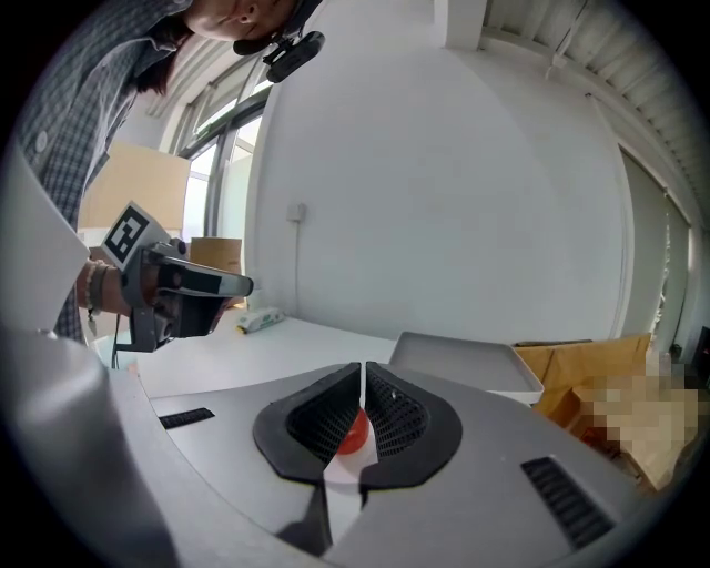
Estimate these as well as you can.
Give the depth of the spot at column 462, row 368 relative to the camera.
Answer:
Around 37.8 cm.
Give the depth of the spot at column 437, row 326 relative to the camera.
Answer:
Around 66.9 cm.
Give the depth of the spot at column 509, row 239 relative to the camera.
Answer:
Around 53.9 cm.
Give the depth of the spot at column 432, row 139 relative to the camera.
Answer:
Around 55.2 cm.
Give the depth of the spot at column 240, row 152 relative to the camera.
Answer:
Around 129.0 cm.
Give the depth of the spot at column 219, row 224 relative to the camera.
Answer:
Around 131.6 cm.
